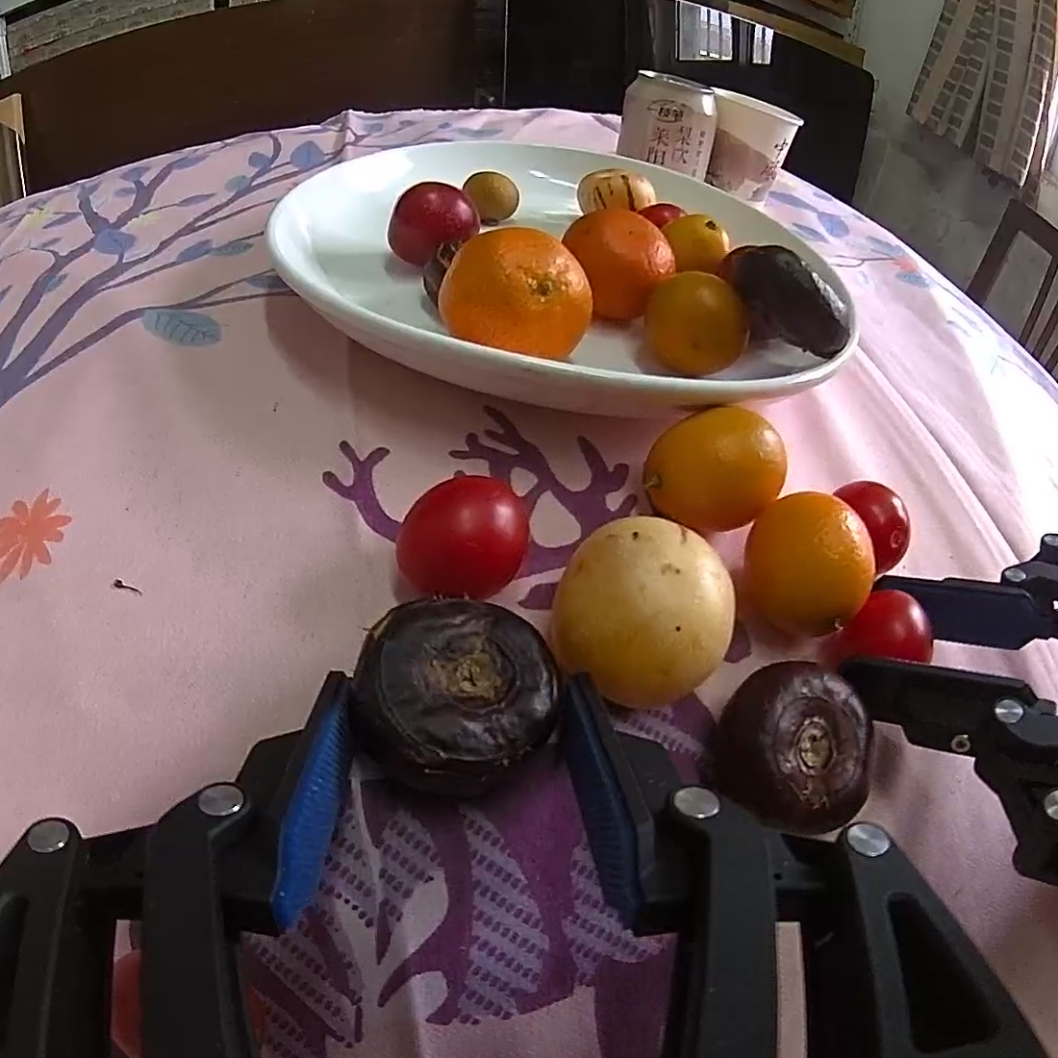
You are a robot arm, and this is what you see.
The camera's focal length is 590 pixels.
In terms of the image's left and right, which way does the tan fruit at pixel x=646, y=594 go to reach the dark purple fruit at pixel x=454, y=682? -> Left.
Does sliding the tan fruit at pixel x=646, y=594 across to the white plate at pixel x=325, y=235 bring it closer to the camera or take it farther from the camera? -> Farther.
Given that the white plate at pixel x=325, y=235 won't move, must the pink tree-print cloth at pixel x=63, y=530 go left or right to reach it? -> Right.
Estimate the width of the dark purple fruit at pixel x=454, y=682: is it above 6.8 cm? -> No.
The white plate at pixel x=325, y=235 is staying where it is; to get the dark purple fruit at pixel x=454, y=682 there, must it go farther from the camera or closer to it? -> Farther.
